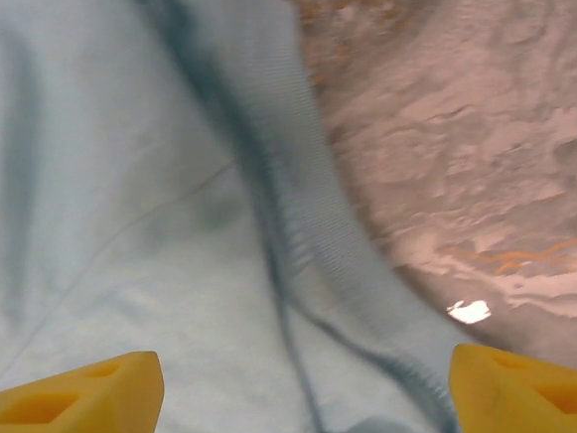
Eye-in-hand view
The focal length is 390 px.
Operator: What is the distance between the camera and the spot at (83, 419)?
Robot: 6.5 centimetres.
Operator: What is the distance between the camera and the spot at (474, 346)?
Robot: 8.6 centimetres.
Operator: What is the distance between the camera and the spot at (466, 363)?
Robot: 8.5 centimetres.
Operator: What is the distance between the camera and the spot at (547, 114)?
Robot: 12.2 centimetres.
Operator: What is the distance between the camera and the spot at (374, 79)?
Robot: 12.7 centimetres.
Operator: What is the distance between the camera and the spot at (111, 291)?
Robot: 14.9 centimetres.
